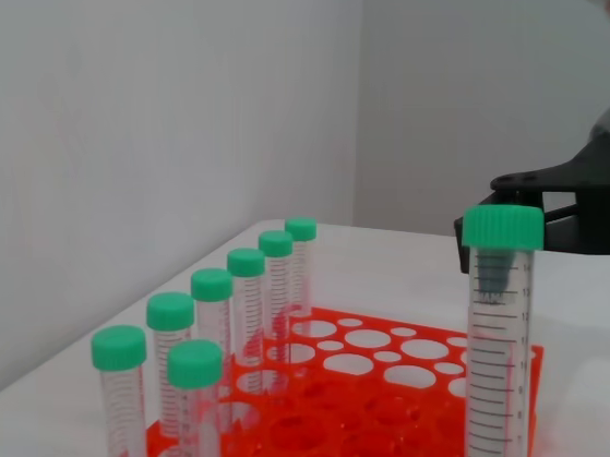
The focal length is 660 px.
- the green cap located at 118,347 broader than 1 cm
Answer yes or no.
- Yes
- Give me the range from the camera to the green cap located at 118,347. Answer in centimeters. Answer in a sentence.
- I'd say 26.3 cm.
